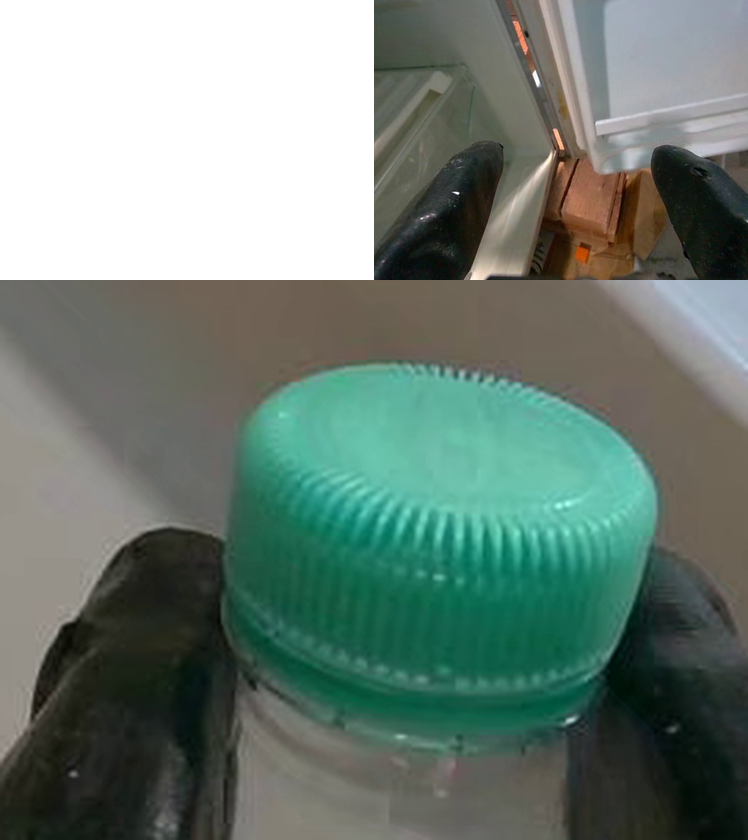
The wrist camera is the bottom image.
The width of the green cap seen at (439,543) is 1 inch.
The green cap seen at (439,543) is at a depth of 3 inches.
